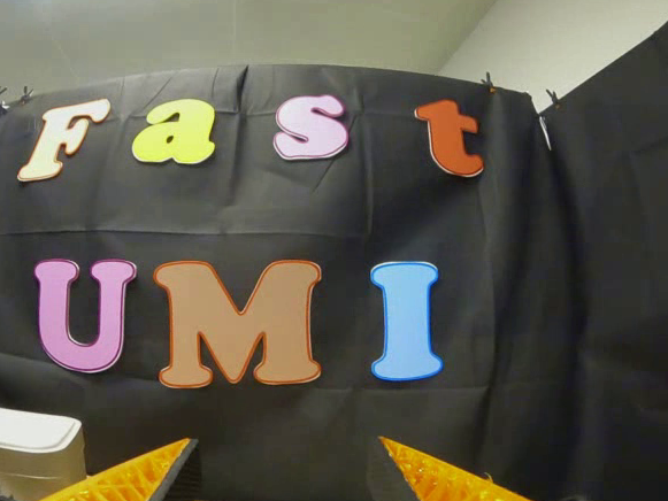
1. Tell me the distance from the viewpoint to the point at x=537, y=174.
Maybe 955 millimeters.
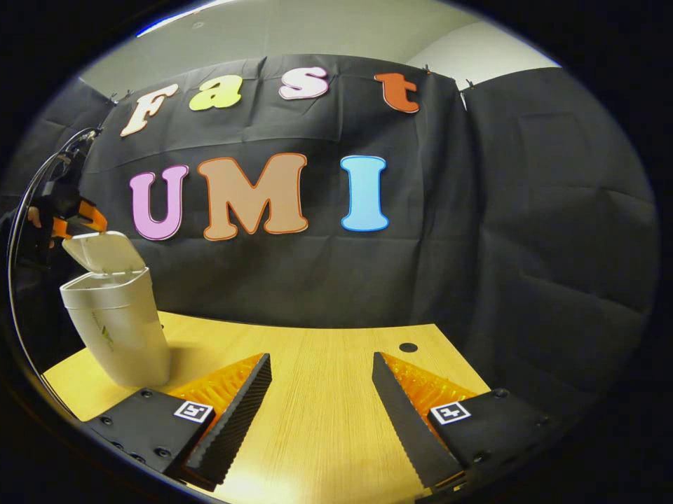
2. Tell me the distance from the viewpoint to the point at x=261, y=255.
Maybe 727 millimeters.
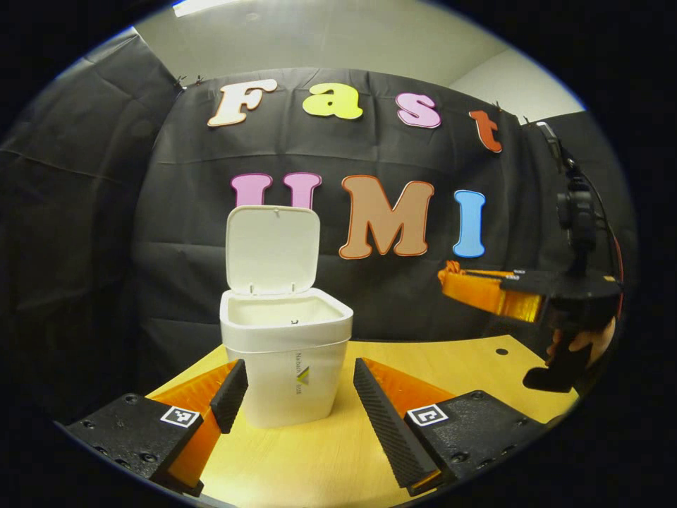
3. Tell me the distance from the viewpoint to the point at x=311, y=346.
Maybe 284 millimeters.
